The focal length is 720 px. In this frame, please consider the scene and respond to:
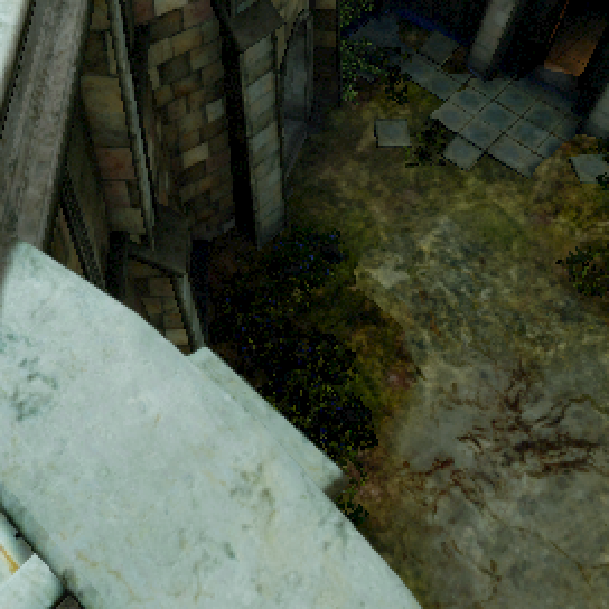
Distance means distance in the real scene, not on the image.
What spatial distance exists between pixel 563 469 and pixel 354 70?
10.1 meters

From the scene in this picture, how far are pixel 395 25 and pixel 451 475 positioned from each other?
462 inches

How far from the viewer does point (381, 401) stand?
13.9m

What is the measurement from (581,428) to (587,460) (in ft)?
1.74

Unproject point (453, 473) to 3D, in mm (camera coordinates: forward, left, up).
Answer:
(13466, -2483, -2756)

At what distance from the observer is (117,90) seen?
6.29 metres

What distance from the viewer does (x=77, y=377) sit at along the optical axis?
2.77 metres

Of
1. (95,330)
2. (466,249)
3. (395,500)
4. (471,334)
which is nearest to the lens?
(95,330)

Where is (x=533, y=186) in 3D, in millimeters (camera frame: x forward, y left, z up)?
(16540, -5104, 2772)

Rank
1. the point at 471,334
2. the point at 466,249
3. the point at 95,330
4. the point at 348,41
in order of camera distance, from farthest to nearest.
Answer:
the point at 348,41 → the point at 466,249 → the point at 471,334 → the point at 95,330

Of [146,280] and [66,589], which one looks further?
[146,280]

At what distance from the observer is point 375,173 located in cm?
1673

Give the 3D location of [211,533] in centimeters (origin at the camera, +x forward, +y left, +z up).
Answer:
(257, 33, -74)

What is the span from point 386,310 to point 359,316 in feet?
1.87

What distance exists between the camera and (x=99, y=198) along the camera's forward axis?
24.6 ft

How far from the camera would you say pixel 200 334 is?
469 inches

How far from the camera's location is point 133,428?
8.85ft

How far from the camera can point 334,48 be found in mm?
15823

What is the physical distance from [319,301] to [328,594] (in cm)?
1231

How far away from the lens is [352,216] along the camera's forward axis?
16.0 meters

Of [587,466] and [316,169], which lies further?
[316,169]

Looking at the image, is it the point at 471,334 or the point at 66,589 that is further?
the point at 471,334

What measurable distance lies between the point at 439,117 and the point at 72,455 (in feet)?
53.0
